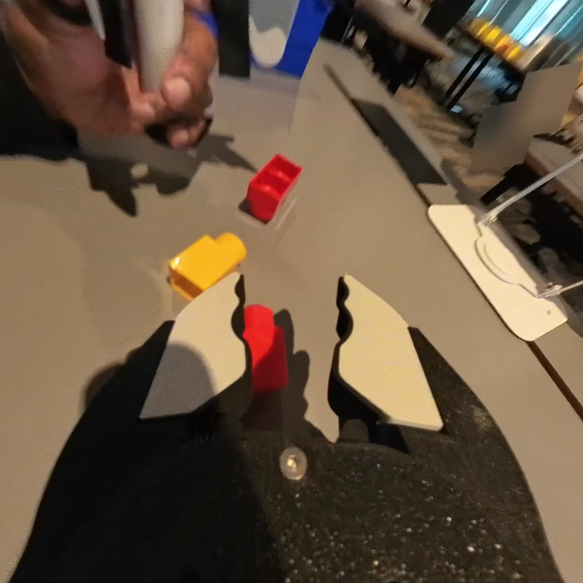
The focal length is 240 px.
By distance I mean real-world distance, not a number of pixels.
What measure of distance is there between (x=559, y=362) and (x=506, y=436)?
16.7 centimetres

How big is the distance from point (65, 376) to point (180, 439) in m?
0.135

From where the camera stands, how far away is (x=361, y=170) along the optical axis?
1.226ft

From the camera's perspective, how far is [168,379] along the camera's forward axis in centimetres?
6.9

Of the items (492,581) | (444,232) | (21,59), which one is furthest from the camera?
(444,232)

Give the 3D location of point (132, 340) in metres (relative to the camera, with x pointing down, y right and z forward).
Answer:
(0.032, -0.105, 0.162)

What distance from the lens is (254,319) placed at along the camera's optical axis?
0.548 feet

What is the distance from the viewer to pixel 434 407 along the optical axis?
0.063 m

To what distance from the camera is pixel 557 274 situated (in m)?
2.289

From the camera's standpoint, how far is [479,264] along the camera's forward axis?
352mm

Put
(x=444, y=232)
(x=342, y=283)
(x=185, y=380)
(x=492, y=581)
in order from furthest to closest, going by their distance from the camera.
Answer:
(x=444, y=232)
(x=342, y=283)
(x=185, y=380)
(x=492, y=581)

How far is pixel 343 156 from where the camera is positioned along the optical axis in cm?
37.5

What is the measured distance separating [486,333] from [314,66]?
602 mm

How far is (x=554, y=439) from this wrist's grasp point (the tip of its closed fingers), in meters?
0.326

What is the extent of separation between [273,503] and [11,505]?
0.157m

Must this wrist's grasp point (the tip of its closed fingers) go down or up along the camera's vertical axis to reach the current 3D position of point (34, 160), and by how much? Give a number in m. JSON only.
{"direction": "up", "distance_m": 0.097}

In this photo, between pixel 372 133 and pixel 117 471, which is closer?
pixel 117 471

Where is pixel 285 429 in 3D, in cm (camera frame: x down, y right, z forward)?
(9.5, -0.4, 16.8)

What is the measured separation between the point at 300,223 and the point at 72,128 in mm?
228

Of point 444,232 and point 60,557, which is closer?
point 60,557

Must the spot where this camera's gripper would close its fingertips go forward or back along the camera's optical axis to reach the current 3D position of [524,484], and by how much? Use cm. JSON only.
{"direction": "back", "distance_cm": 9.3}

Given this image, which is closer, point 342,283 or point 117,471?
point 117,471

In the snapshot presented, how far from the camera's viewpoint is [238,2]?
6.23 inches

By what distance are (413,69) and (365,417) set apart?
3192 mm

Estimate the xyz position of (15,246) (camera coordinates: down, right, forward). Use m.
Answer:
(-0.030, -0.186, 0.165)

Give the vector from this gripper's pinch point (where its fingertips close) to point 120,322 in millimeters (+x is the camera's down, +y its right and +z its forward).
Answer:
(31, -115, 22)

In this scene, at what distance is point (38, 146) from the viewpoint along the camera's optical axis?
213mm
